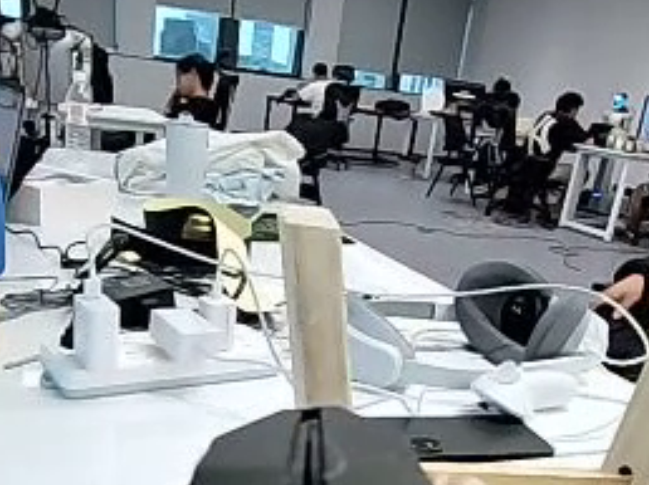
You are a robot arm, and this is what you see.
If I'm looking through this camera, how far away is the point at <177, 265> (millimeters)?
1112 mm

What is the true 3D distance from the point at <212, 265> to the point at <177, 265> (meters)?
0.056 m

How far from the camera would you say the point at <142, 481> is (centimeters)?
52.2 cm

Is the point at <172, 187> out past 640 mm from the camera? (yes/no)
Yes

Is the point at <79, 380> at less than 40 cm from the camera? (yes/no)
No

